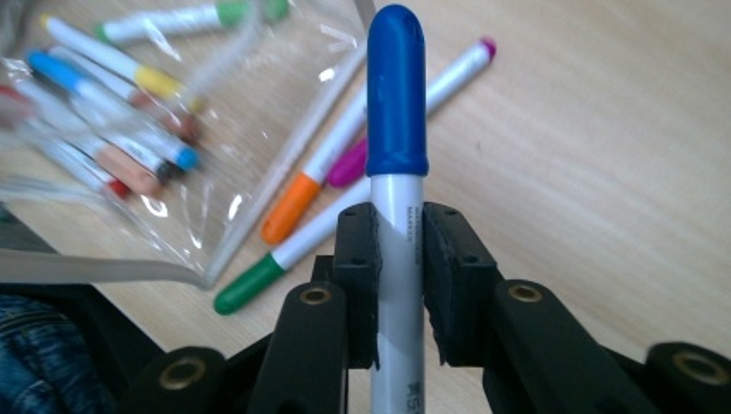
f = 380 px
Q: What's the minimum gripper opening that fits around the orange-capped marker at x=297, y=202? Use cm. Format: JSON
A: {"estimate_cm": 1.7}
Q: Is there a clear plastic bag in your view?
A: Yes, there is.
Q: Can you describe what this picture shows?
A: A black gripper holds a marker upright above a pale wooden table, with more colourful markers lying loose and in a clear plastic bag behind it.
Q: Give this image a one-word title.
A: Markers
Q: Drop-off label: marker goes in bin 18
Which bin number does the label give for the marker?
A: Bin 18
